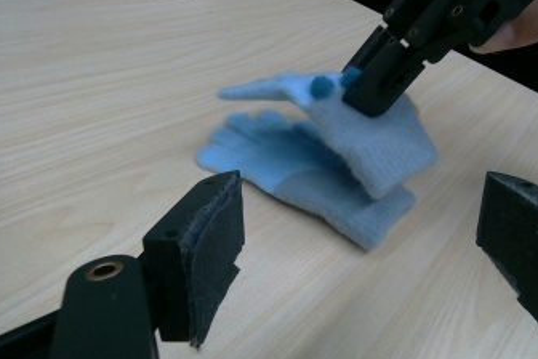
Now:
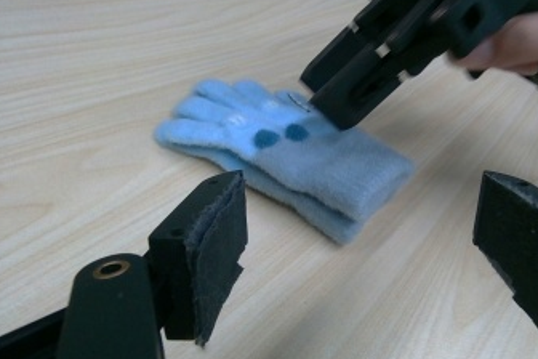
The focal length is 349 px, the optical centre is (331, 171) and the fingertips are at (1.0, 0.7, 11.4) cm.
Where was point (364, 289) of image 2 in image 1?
[391, 292]
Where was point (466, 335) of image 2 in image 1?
[490, 334]
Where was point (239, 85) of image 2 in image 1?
[261, 115]
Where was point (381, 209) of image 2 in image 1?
[403, 217]
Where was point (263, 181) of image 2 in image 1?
[294, 194]
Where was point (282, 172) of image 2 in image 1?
[311, 183]
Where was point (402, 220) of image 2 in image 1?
[424, 228]
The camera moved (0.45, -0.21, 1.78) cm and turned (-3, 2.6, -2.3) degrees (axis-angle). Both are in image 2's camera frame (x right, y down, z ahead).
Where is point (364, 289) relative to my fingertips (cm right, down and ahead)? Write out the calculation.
Same point in image 1: (391, 292)
Lens distortion: small
Without the rotation = (391, 292) rotated by (3, -2.6, 2.3) degrees = (370, 273)
Shift in y = 273 - 289 = -16 px
Pixels from centre = 273 - 171 = 102 px
Depth = (focal length * move down - pixels from centre * move ahead) / shift = (349 * (-0.21) - 102 * 1.78) / (-16) = (-73.29 - 181.56) / (-16) = -254.85 / (-16) = 15.9 cm
Right of the camera = (x - centre x) * depth / focal length = (364 - 331) * 15.9 / 349 = 1.5 cm
Down from the camera = (y - centre y) * depth / focal length = (289 - 171) * 15.9 / 349 = 5.4 cm
Offset = (right, down, depth) - fingertips = (1.5, 5.4, 15.9) - (1.0, 0.7, 11.4) = (0.5, 4.7, 4.5) cm
If I closed now, would that point be between the fingertips? no
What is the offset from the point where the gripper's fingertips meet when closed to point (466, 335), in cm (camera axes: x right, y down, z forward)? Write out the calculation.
Same point in image 1: (490, 334)
Lens distortion: small
Without the rotation = (490, 334) rotated by (3, -2.6, 2.3) degrees = (462, 315)
Shift in y = 315 - 335 = -20 px
Pixels from centre = 315 - 171 = 144 px
Depth = (focal length * move down - pixels from centre * move ahead) / shift = (349 * (-0.21) - 144 * 1.78) / (-20) = (-73.29 - 256.32) / (-20) = -329.61 / (-20) = 16.5 cm
Right of the camera = (x - centre x) * depth / focal length = (466 - 331) * 16.5 / 349 = 6.4 cm
Down from the camera = (y - centre y) * depth / focal length = (335 - 171) * 16.5 / 349 = 7.8 cm
Offset = (right, down, depth) - fingertips = (6.4, 7.8, 16.5) - (1.0, 0.7, 11.4) = (5.4, 7.1, 5.1) cm
If I closed now, would that point be between the fingertips? no
